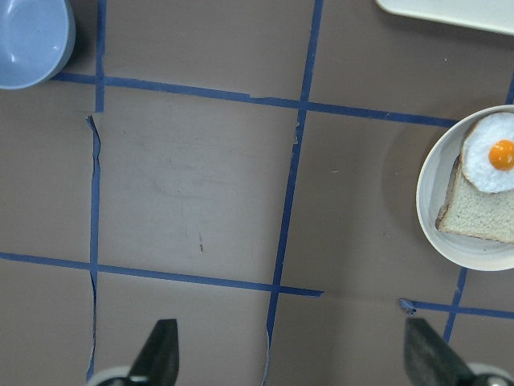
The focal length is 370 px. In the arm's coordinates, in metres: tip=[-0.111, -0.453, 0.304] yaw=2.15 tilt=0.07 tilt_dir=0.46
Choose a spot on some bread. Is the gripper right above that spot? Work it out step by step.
Bread: at (471, 212)
Going straight down, the gripper lands at: (272, 195)
Gap right in the image ≈ 0.237 m
Gap up in the image ≈ -0.023 m
Image right, in the arm's axes = (cos(yaw), sin(yaw)) = (cos(2.15), sin(2.15)) = (-0.547, 0.837)
Image up, in the arm's axes = (-sin(yaw), cos(yaw)) = (-0.837, -0.547)
Move = gap right × image right + gap up × image up = 0.237 × (-0.547, 0.837) + (-0.023) × (-0.837, -0.547) = (-0.110, 0.211) m
Target = tip + move = (-0.111, -0.453) + (-0.110, 0.211) = (-0.221, -0.242) m
Distance to move = √((-0.110)² + 0.211²) = 0.238 m
Lined up (within 0.02 m)? 0.238 ≥ 0.02, so no
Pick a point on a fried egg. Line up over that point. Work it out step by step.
Fried egg: at (487, 148)
Going straight down, the gripper lands at: (272, 195)
Gap right in the image ≈ 0.243 m
Gap up in the image ≈ 0.055 m
Image right, in the arm's axes = (cos(yaw), sin(yaw)) = (cos(2.15), sin(2.15)) = (-0.547, 0.837)
Image up, in the arm's axes = (-sin(yaw), cos(yaw)) = (-0.837, -0.547)
Move = gap right × image right + gap up × image up = 0.243 × (-0.547, 0.837) + 0.055 × (-0.837, -0.547) = (-0.179, 0.173) m
Target = tip + move = (-0.111, -0.453) + (-0.179, 0.173) = (-0.290, -0.280) m
Distance to move = √((-0.179)² + 0.173²) = 0.249 m
Lined up already (within 0.02 m)? 0.249 ≥ 0.02, so no
